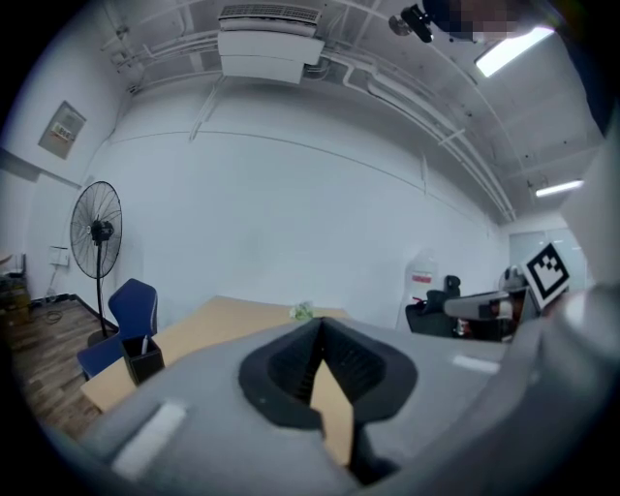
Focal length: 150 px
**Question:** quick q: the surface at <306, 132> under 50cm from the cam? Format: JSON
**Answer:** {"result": false}

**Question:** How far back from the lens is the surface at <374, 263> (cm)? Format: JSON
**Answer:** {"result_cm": 129}

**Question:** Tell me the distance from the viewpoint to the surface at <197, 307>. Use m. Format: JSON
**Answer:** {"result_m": 0.92}

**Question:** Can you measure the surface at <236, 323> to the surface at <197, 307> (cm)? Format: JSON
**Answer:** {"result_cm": 59}

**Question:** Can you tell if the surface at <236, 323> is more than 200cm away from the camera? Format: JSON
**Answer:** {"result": false}

